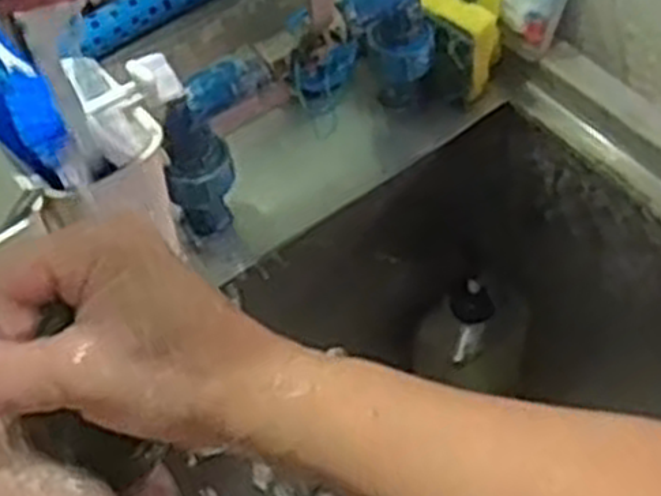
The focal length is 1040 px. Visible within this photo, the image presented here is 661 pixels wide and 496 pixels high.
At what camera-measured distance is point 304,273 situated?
73.8 centimetres

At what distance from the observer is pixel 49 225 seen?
57.2 centimetres

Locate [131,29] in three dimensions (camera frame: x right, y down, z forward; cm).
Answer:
(-12.5, -13.9, 66.7)

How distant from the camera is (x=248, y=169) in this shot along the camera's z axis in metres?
0.682

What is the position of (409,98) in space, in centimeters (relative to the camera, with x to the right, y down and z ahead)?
(5.5, -10.4, 71.9)

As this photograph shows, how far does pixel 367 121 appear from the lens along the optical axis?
2.459 feet

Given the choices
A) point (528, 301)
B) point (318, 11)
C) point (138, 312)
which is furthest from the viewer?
point (528, 301)

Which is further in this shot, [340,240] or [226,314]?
[340,240]

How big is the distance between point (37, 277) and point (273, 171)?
357mm

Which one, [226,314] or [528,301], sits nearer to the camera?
[226,314]

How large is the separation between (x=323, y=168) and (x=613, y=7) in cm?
22.9

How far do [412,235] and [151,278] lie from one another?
16.38 inches

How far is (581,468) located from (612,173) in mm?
381

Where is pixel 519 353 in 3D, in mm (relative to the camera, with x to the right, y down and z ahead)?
(165, 92, 895)

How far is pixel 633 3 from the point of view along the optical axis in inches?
26.67

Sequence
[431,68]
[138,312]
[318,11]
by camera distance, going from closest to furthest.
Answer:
[138,312] → [318,11] → [431,68]

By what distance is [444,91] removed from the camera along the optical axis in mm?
725

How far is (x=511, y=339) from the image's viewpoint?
0.892 metres

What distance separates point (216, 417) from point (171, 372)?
2.1 centimetres

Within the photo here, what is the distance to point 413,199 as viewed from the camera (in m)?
0.724

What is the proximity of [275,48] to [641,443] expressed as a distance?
353mm

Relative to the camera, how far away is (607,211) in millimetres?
706

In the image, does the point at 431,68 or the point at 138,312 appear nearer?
the point at 138,312
